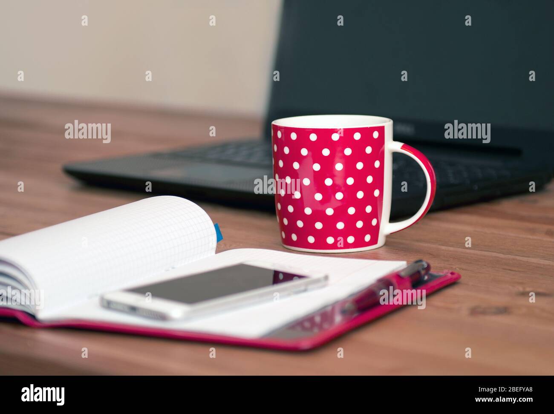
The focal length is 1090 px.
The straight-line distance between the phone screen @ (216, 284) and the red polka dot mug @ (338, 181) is 158 millimetres.
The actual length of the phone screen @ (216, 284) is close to 98 millimetres.
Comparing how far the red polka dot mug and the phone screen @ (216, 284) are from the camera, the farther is the red polka dot mug.
